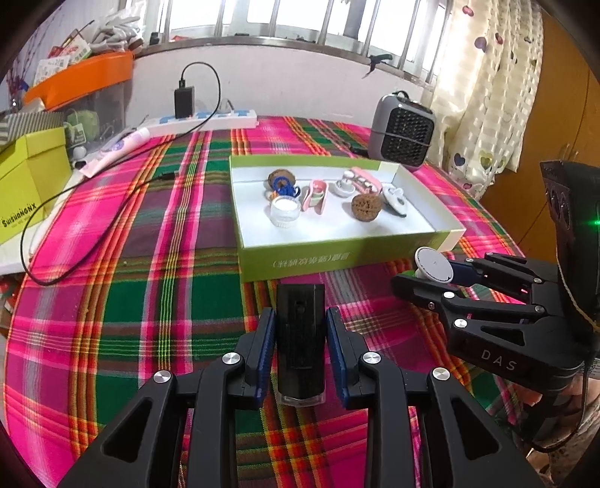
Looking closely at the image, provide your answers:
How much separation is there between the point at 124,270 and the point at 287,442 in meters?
0.177

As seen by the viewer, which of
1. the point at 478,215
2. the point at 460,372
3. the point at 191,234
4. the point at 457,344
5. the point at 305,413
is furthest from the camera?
the point at 478,215

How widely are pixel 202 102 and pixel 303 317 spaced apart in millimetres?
622

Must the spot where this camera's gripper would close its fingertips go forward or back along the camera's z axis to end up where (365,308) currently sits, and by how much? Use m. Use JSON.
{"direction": "forward", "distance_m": 0.039}

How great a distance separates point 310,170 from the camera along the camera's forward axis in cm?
27.0

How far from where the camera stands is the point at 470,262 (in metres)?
0.144

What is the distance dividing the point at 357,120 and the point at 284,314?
2.321ft

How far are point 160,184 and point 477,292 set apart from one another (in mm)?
396

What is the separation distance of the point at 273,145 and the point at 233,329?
0.311 m

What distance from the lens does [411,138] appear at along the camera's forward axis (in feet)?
1.063

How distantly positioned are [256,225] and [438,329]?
0.615ft

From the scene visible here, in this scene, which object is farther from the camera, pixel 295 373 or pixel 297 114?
pixel 297 114

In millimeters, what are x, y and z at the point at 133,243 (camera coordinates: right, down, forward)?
(-154, -10, 173)

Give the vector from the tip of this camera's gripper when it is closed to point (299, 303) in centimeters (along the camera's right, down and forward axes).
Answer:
(0.0, -1.1, -1.6)

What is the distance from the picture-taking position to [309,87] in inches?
20.47

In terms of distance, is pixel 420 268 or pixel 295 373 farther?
pixel 420 268

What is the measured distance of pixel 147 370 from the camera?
10.9 cm

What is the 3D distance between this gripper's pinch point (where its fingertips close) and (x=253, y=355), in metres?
0.053

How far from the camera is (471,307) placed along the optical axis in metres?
0.098

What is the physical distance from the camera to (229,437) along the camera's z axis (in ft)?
0.154

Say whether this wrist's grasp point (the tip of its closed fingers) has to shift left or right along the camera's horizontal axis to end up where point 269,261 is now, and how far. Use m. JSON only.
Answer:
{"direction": "left", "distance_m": 0.020}

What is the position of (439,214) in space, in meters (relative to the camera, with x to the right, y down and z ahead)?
(0.176, -0.052, 0.250)

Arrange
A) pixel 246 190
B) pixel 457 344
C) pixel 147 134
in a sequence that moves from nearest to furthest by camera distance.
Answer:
1. pixel 457 344
2. pixel 246 190
3. pixel 147 134

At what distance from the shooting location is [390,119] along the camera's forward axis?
306 millimetres

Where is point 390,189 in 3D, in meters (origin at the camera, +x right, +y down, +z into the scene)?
(0.111, -0.081, 0.259)

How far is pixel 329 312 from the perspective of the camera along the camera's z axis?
0.114 metres

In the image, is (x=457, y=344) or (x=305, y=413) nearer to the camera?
(x=457, y=344)
